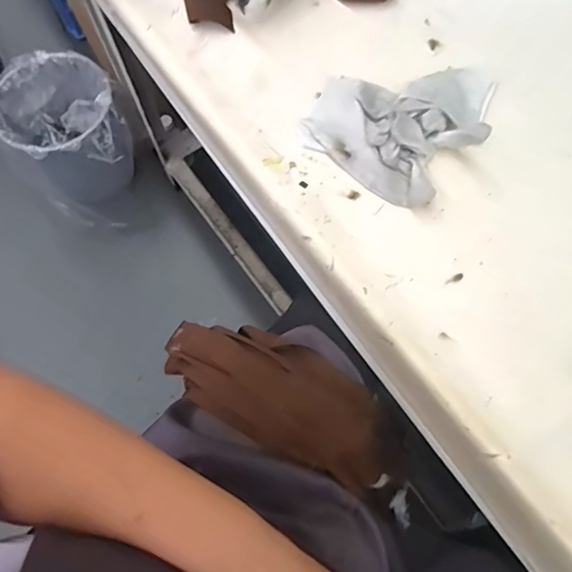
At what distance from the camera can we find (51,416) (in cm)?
26.9

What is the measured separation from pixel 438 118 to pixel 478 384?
0.224 metres

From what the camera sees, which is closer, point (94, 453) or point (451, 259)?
point (94, 453)

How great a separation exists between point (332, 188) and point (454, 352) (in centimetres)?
17.1

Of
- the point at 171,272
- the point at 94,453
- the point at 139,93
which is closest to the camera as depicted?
the point at 94,453

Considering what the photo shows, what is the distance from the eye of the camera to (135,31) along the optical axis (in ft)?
1.594

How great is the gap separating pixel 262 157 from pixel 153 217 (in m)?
0.987

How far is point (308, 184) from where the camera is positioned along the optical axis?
0.414m

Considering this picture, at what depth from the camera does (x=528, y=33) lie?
46.8 centimetres

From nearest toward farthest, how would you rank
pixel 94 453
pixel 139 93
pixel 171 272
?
pixel 94 453, pixel 139 93, pixel 171 272

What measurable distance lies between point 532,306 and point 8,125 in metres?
1.184

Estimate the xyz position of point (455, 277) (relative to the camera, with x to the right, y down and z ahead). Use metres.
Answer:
(0.137, -0.007, 0.381)

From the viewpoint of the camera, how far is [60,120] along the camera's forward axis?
120.5cm

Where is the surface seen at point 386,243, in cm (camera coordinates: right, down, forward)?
(8.4, -3.5, 39.3)

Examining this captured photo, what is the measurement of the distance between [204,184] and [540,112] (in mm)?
869

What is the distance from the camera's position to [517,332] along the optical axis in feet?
1.176

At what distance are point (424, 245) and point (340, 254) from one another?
2.82 inches

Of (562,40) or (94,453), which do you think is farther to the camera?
(562,40)

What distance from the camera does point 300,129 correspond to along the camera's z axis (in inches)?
16.92

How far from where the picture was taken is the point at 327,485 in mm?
435

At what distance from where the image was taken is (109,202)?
130.6 cm

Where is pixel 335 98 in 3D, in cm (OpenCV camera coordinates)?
(4.6, -17.4, 43.6)

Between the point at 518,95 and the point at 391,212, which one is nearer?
the point at 391,212
